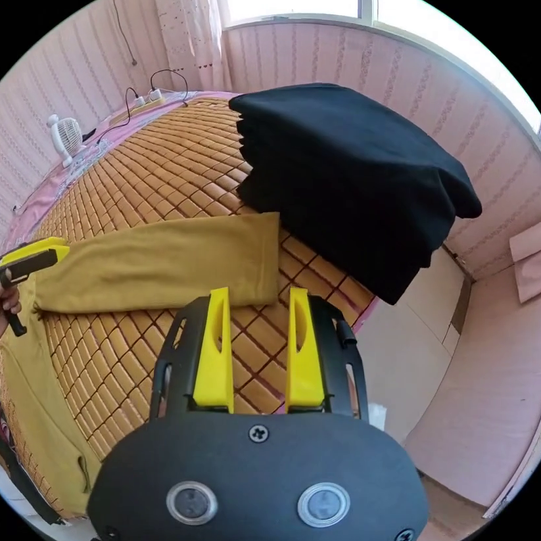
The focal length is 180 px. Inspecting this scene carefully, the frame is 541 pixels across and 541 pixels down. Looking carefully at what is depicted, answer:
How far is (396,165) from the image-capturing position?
0.109 m

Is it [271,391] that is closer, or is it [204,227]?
[271,391]

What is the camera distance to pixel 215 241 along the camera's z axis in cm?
21.8

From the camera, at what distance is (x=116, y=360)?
159 mm

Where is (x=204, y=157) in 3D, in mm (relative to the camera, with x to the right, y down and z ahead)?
(-126, -228, 314)

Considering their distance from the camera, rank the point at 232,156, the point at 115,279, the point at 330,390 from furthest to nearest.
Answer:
the point at 232,156 → the point at 115,279 → the point at 330,390

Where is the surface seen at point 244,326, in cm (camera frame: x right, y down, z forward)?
(-2.7, 5.7, 18.0)

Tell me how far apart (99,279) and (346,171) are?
1.095 ft

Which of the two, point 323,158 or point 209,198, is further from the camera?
point 209,198

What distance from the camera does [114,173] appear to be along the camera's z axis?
32.9 centimetres

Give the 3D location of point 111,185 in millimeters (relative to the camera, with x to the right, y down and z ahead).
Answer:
(-366, -211, 305)

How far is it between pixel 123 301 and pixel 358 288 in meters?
0.290

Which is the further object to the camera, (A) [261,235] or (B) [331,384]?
(A) [261,235]

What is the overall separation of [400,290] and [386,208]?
9.1 cm

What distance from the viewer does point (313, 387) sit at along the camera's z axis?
0.058m

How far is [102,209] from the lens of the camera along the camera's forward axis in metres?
0.272

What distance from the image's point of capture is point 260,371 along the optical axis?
16.2cm

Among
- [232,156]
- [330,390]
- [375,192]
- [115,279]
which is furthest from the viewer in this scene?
[232,156]

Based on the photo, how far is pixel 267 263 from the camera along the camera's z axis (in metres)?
0.205

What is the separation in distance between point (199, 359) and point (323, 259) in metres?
0.180

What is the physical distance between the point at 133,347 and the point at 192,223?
174 millimetres

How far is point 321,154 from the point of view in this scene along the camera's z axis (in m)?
0.141

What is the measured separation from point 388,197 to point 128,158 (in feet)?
1.906
